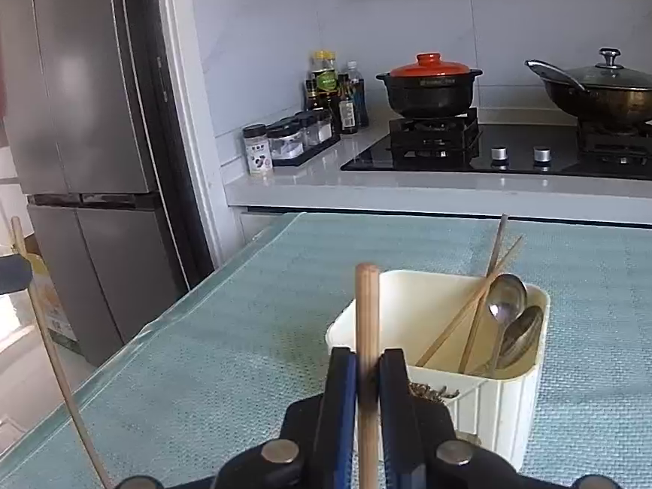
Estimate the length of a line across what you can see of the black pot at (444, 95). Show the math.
Actual span ≈ 19.9 cm
Edge pixels: (388, 97), (472, 93)
Apparent span = √((472 − 388)² + (97 − 93)²) = 84 px
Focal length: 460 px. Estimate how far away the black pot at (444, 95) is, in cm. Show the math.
Depth = focal length × actual span ÷ apparent span = 460 × 19.9 ÷ 84 = 109.0 cm
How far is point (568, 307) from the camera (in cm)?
55.1
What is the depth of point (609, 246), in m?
0.668
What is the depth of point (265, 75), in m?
1.125
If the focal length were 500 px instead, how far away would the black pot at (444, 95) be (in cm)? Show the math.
Depth = focal length × actual span ÷ apparent span = 500 × 19.9 ÷ 84 = 118.5 cm
